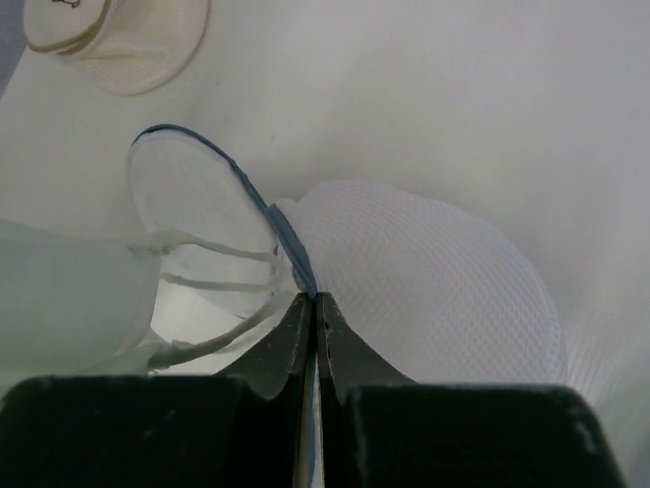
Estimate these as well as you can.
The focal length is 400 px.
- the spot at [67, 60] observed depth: 16.1 inches
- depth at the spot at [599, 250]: 10.7 inches
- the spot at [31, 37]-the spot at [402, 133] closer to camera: the spot at [402, 133]
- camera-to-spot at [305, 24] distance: 14.2 inches
